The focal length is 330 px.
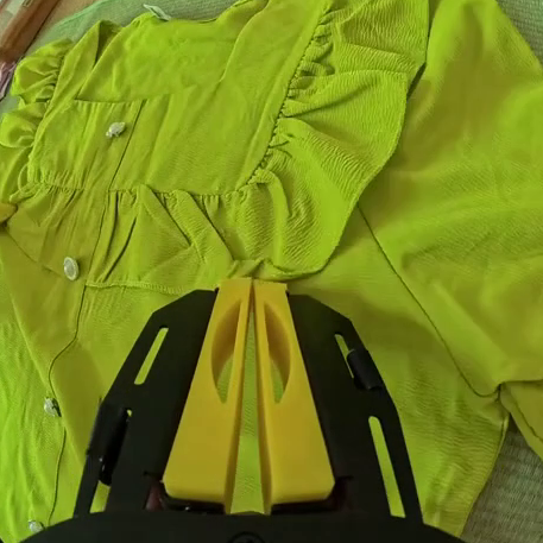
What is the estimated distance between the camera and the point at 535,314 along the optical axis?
13.4 centimetres

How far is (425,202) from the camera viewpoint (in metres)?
0.153

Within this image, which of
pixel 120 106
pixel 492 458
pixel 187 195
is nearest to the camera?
pixel 492 458

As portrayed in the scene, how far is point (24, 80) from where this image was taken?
32.8cm

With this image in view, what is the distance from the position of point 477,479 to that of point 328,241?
14.5cm

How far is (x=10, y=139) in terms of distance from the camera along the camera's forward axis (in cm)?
33.2

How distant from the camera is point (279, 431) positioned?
68 millimetres

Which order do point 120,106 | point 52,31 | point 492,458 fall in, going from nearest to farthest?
1. point 492,458
2. point 120,106
3. point 52,31

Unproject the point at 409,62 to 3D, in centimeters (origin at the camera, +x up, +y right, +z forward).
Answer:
(12.7, 8.5, 17.2)

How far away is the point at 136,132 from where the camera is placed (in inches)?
10.36

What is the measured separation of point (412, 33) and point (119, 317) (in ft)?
0.938

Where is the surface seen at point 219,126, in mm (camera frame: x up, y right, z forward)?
(107, -37, 230)

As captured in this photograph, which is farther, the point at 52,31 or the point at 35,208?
the point at 52,31

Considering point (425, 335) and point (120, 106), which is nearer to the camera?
point (425, 335)

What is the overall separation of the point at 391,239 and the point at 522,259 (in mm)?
69

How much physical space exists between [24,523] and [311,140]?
0.442m

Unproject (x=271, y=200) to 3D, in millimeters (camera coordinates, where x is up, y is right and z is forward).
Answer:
(44, 0, 202)

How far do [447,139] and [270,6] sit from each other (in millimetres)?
199

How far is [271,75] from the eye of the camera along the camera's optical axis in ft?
0.726

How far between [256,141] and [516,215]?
0.162 m

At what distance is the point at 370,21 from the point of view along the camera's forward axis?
7.37 inches

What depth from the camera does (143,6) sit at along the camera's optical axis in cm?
32.0

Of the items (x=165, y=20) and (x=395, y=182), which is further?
(x=165, y=20)
